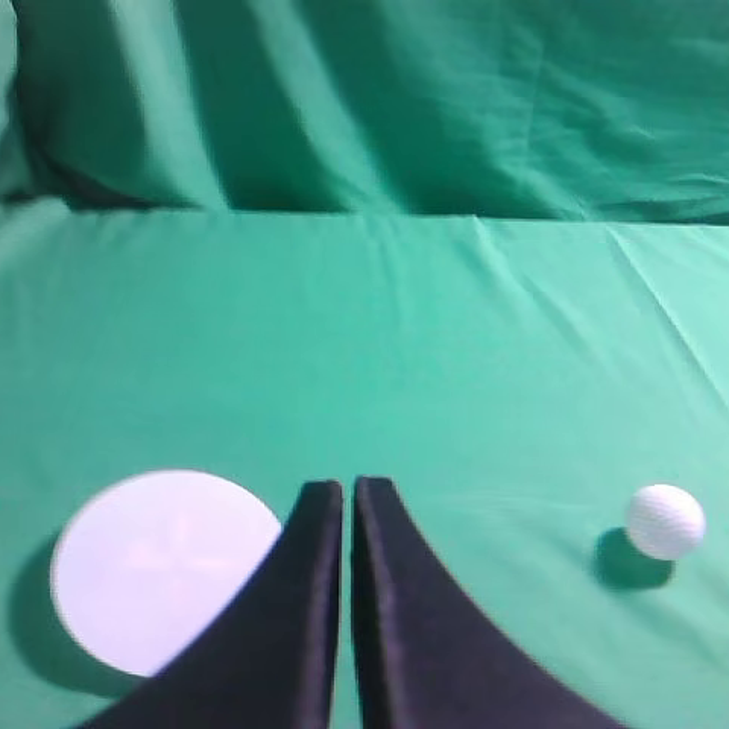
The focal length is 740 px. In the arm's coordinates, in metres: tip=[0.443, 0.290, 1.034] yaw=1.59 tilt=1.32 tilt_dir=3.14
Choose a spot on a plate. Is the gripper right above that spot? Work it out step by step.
Plate: pixel (158, 565)
Where the gripper would land: below the picture
Gap right in the picture: about -0.079 m
Gap up in the picture: about 0.165 m
Picture right, in the arm's axes = (cos(yaw), sin(yaw)) = (cos(1.59), sin(1.59)) = (-0.019, 1.000)
Picture up, in the arm's axes = (-sin(yaw), cos(yaw)) = (-1.000, -0.019)
Move = gap right * picture right + gap up * picture up = -0.079 * (-0.019, 1.000) + 0.165 * (-1.000, -0.019) = (-0.163, -0.082) m
Goal = tip + move = (0.443, 0.290) + (-0.163, -0.082) = (0.280, 0.208) m
Length of the move = sqrt((-0.163)^2 + (-0.082)^2) = 0.182 m
Lined up (within 0.02 m)? 0.182 >= 0.02, so no
